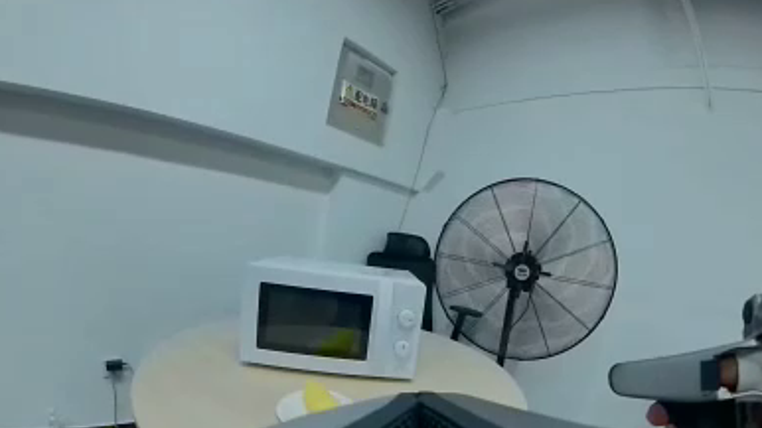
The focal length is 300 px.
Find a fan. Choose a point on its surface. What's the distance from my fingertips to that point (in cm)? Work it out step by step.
Where the fingertips would meet: at (427, 386), depth ≈ 11.0 cm
Fan: at (526, 255), depth ≈ 123.1 cm
Forward = object depth - fingertip depth = 123.1 - 11.0 = 112.1 cm
Right of the fingertips ≈ 50.5 cm
Down from the fingertips ≈ -2.9 cm
Distance = √(forward² + right² + down²) = √(112.1² + 50.5² + (-2.9)²) = 123.0 cm
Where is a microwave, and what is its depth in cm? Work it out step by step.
Position in the image: (310, 314)
Edges: (241, 307), (417, 327)
Apparent span = √((417 - 241)² + (327 - 307)²) = 177 px
Physical span ≈ 43.0 cm
Depth = focal length × physical span / apparent span = 300 × 43.0 / 177 = 72.9 cm
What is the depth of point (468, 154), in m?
2.02
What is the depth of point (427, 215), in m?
2.19
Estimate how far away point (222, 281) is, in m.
1.36
